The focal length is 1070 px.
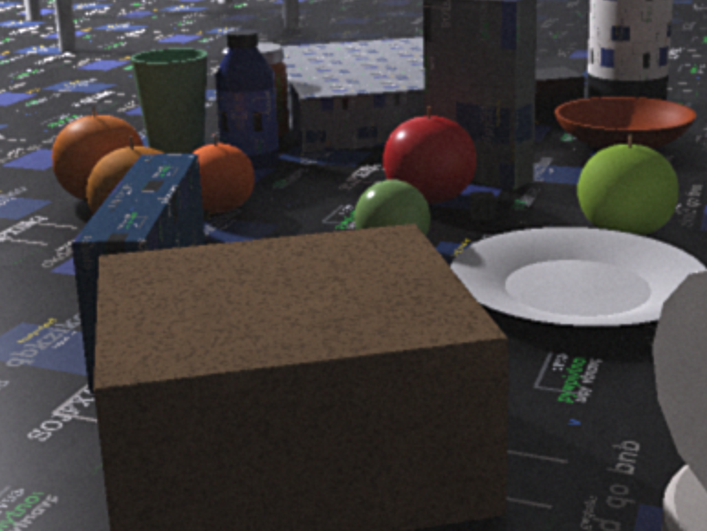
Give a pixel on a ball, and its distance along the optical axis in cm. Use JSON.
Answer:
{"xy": [392, 207], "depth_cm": 77.3}

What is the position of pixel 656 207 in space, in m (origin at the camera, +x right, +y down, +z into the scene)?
(0.225, -0.043, 0.793)

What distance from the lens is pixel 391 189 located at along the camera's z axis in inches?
30.75

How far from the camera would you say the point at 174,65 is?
0.98 metres

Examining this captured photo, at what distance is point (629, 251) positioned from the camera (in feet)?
2.53

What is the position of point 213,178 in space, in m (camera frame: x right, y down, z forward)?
(-0.116, -0.072, 0.880)

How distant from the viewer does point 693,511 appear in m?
0.44

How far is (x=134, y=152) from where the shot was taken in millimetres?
836

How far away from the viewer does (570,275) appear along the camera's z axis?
0.75 meters

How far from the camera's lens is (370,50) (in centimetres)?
128.3

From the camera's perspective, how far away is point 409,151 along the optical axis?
34.57 inches

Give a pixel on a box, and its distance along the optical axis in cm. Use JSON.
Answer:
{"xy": [293, 396], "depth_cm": 45.6}

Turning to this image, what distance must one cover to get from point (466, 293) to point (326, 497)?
0.377ft

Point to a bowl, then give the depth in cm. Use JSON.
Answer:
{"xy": [625, 116], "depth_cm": 111.4}

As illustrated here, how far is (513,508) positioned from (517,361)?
5.83 inches
